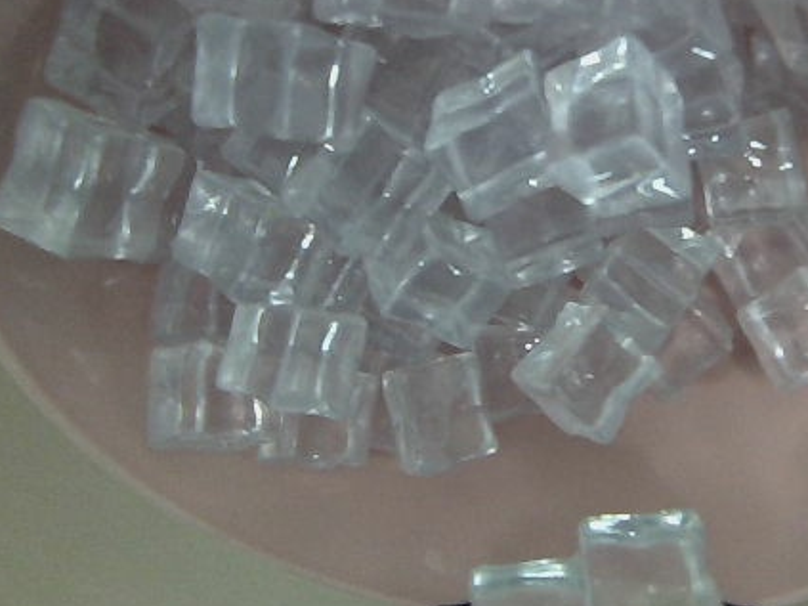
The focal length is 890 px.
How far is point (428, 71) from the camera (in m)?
0.17
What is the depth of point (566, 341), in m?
0.21
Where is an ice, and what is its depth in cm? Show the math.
Position in the image: (88, 190)
Endpoints: (68, 257), (113, 123)
Span in the image = sqrt((113 - 68)^2 + (257 - 123)^2) = 141 px
Real span ≈ 2.6 cm
Depth = focal length * real span / span in the image = 890 * 2.6 / 141 = 16.4 cm
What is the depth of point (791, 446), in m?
0.21
